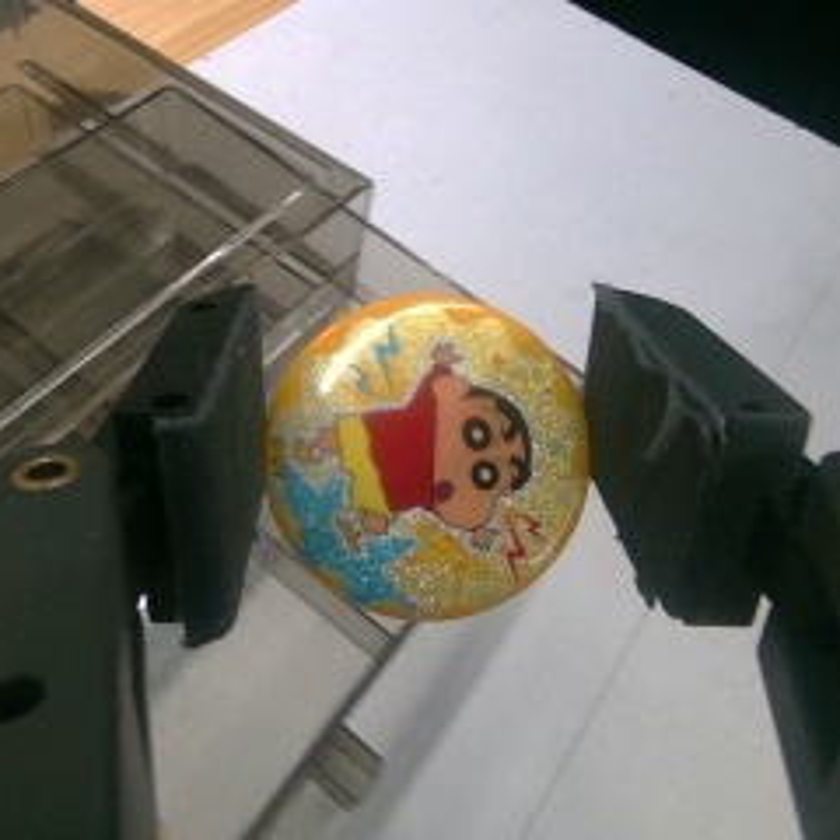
### Any idea how wide the round badge is, in cm?
3.8 cm.

### Estimate depth: the round badge. Answer in cm.
9.0 cm.

